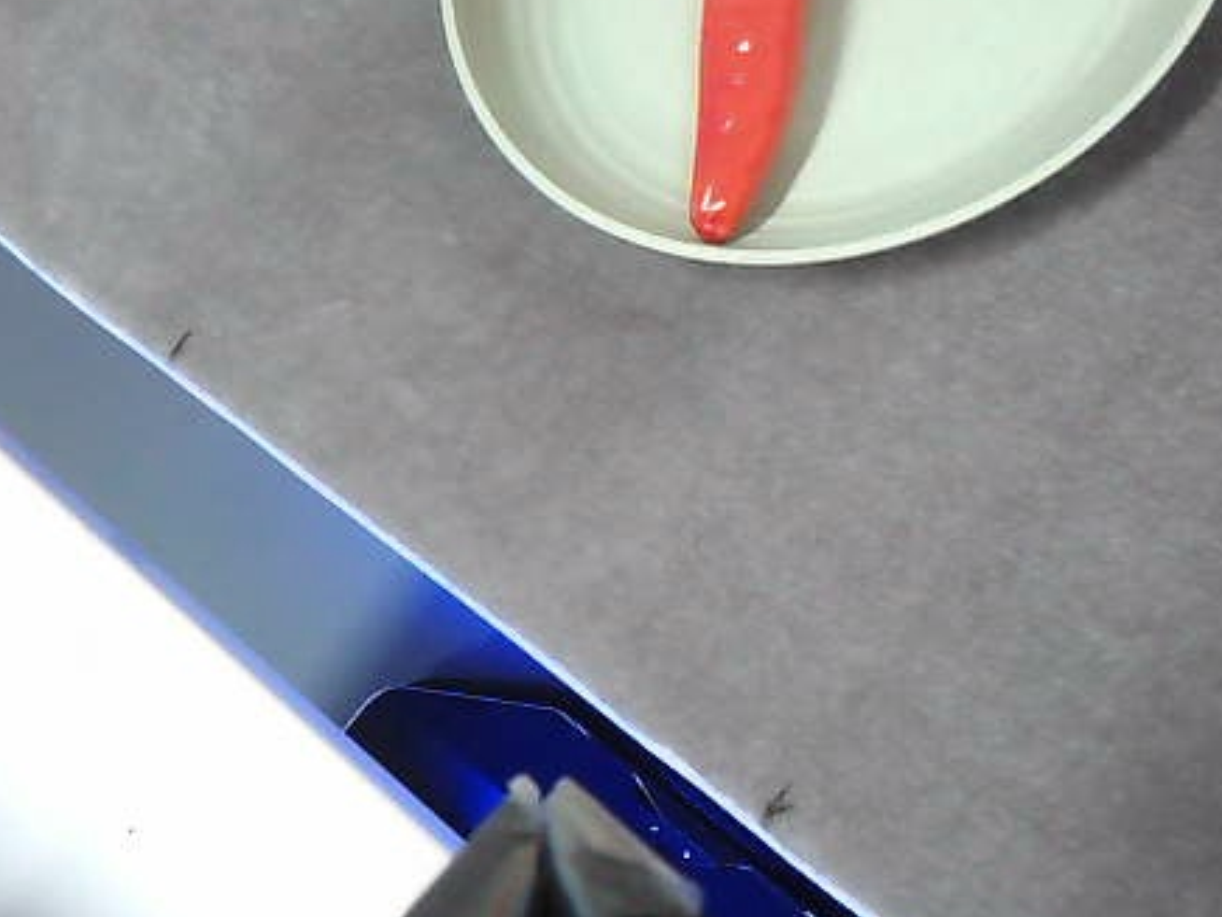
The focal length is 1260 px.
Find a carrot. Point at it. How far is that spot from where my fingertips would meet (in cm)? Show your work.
Where the fingertips would meet: pixel (545, 823), depth ≈ 13.4 cm
Carrot: pixel (755, 54), depth ≈ 31.7 cm
Forward = object depth - fingertip depth = 31.7 - 13.4 = 18.3 cm
Right of the fingertips ≈ 5.2 cm
Down from the fingertips ≈ -15.7 cm
Straight-line distance = √(forward² + right² + down²) = √(18.3² + 5.2² + (-15.7)²) = 24.7 cm
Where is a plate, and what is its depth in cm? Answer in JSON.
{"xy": [945, 54], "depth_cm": 32.3}
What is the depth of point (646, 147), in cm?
34.5
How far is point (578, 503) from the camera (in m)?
0.33
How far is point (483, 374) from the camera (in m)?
0.35
